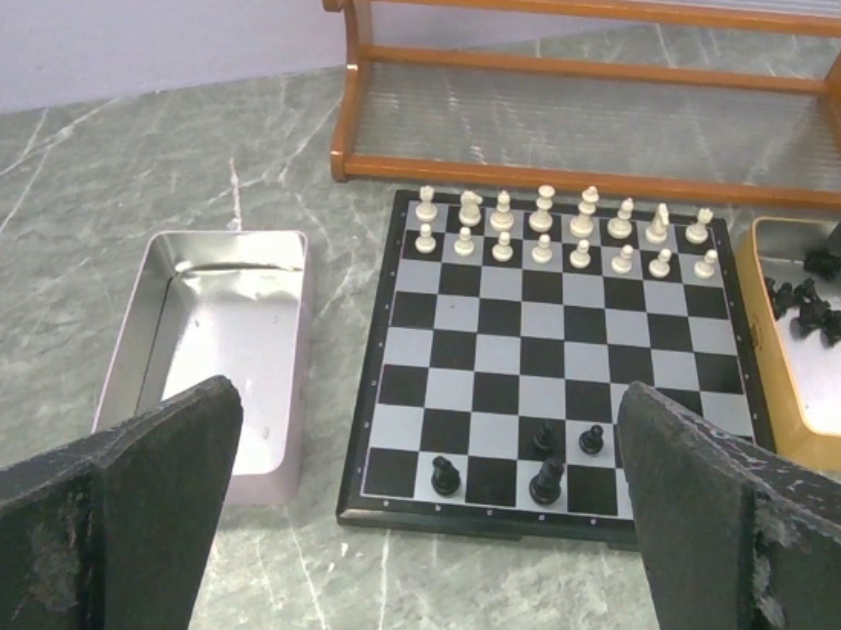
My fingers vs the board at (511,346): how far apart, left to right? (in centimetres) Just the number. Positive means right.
4.5

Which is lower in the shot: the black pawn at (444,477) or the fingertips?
the black pawn at (444,477)

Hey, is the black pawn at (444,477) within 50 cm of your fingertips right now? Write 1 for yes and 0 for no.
1

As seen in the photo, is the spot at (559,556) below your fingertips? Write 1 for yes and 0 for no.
1

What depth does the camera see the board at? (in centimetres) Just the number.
47.4

